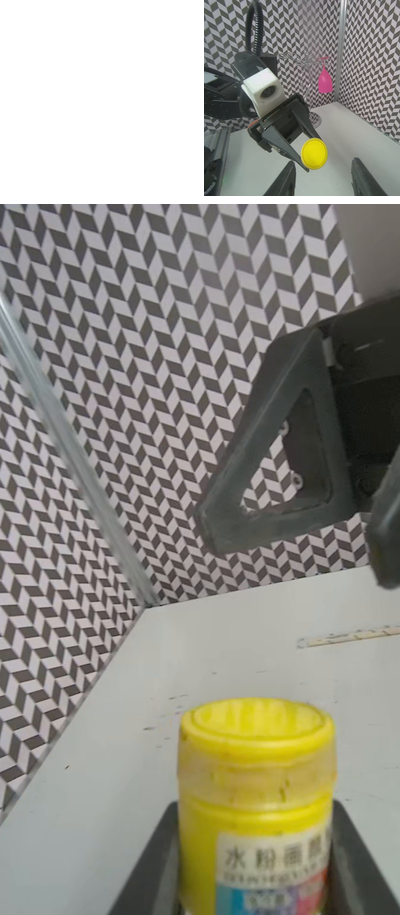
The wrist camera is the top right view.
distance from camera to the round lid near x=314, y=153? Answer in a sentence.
It's about 133 millimetres away.
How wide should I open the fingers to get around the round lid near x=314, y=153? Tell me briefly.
33 millimetres, roughly.
